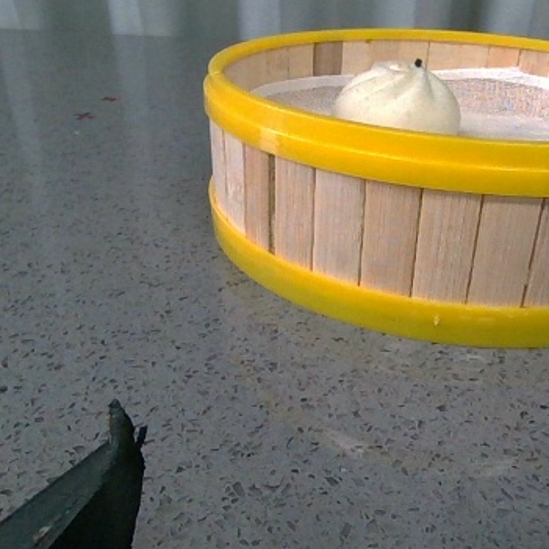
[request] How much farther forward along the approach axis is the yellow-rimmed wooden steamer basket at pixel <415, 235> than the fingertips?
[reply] 4.1 inches more.
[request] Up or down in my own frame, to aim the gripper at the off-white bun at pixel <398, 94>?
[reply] Move up.
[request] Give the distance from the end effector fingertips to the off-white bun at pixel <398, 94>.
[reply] 7.8 inches away.
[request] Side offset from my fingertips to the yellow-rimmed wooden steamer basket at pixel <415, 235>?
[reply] Estimate: 0.6 inches right.
